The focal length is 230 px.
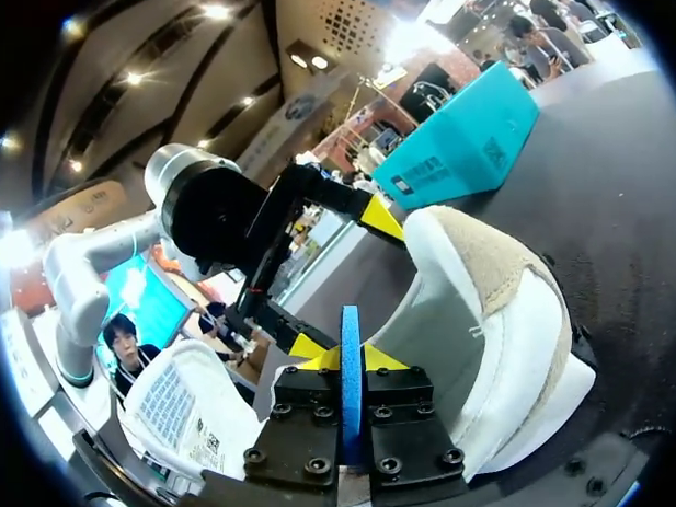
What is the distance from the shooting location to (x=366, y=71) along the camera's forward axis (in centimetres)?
464.5

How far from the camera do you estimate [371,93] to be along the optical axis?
16.832 feet

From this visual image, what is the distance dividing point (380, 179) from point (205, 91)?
19.113 feet

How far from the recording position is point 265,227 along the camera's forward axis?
173mm

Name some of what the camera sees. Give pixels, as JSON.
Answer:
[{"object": "blue insole", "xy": [350, 333]}]

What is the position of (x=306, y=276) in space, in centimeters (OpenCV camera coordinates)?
(-18.0, 12.9, 129.5)

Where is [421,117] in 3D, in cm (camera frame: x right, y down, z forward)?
(219.6, -374.9, 522.0)

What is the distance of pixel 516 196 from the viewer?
218 millimetres

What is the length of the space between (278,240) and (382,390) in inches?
5.47

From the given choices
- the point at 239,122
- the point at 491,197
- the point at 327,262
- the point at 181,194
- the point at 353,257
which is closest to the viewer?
the point at 181,194

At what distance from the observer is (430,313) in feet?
0.382

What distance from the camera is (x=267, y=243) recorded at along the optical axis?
17.6 centimetres

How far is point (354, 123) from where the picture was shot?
228.83 inches

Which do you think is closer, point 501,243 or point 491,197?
point 501,243

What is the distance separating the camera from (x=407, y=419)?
55mm

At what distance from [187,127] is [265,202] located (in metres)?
6.314

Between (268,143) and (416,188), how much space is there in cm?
657.2

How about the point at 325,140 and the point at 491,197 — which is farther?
the point at 325,140
